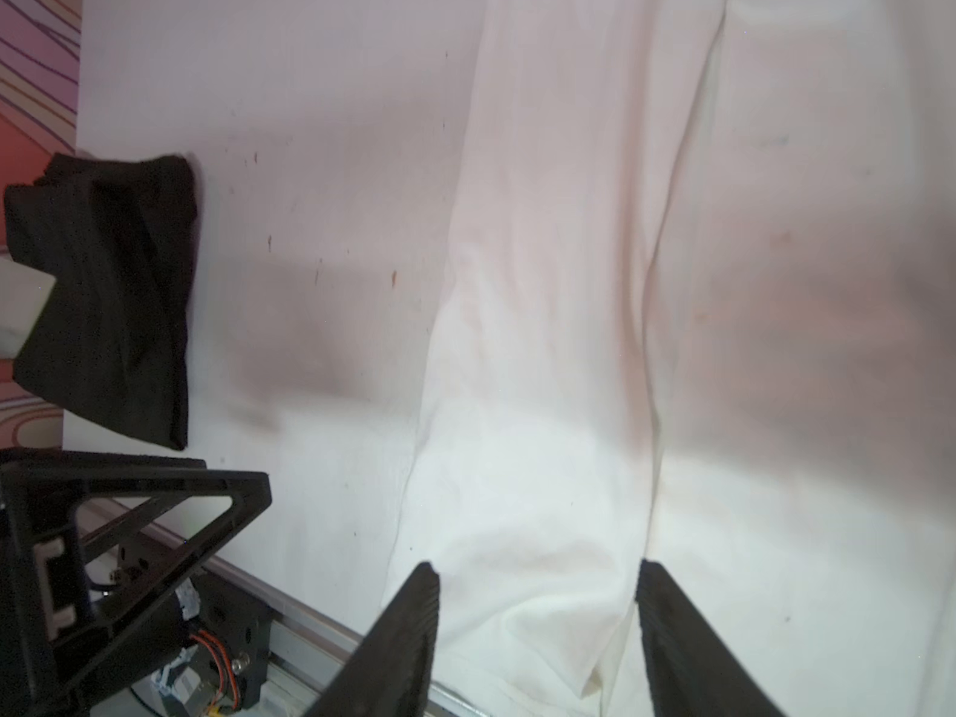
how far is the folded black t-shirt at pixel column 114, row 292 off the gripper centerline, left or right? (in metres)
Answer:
Approximately 0.328 metres left.
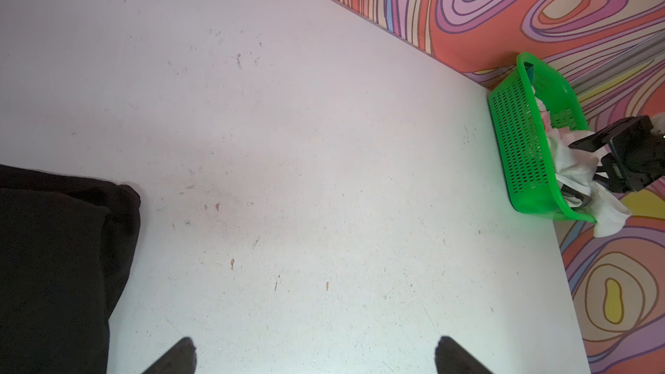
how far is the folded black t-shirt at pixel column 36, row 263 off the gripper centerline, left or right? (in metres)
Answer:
Approximately 0.196 metres left.
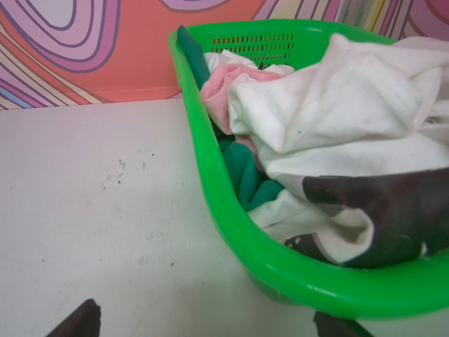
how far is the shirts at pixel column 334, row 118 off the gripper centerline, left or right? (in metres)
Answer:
Approximately 0.074 metres right.
